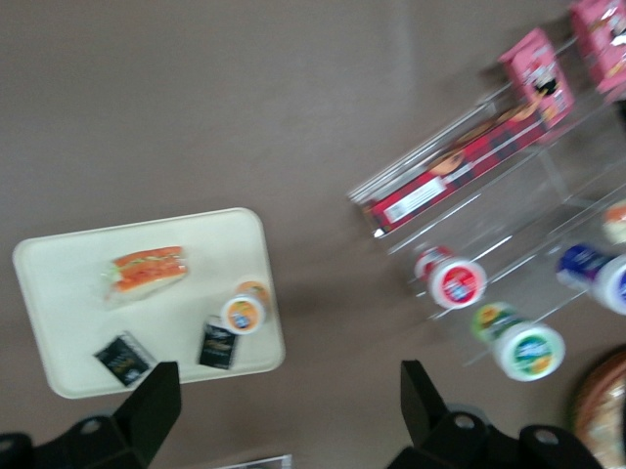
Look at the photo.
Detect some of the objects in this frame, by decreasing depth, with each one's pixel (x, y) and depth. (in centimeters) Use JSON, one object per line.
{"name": "black packet", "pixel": [123, 357], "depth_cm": 58.3}
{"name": "white tray", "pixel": [59, 277], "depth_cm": 58.0}
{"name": "brown wicker basket", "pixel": [598, 405], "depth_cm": 57.7}
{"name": "clear plastic organizer", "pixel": [516, 218], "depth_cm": 57.4}
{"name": "black packet", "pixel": [218, 344], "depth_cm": 57.2}
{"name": "small orange-lidded bottle", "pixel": [244, 314], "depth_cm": 50.9}
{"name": "wrapped sandwich", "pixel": [136, 276], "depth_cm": 49.8}
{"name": "pink snack bag", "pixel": [532, 67], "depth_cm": 47.4}

